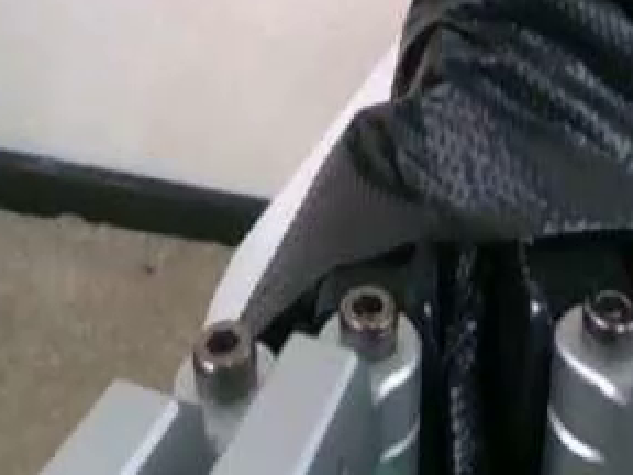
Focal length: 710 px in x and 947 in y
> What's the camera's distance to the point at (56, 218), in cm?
64.6 cm from the camera.
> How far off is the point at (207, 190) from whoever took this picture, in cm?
The point at (207, 190) sits about 64.1 cm away.
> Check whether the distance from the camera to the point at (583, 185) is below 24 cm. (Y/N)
Y
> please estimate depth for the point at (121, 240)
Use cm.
Looks like 65.6 cm.
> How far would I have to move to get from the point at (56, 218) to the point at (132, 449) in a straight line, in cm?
Estimated: 60.4 cm.
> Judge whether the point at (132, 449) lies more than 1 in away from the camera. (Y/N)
Y
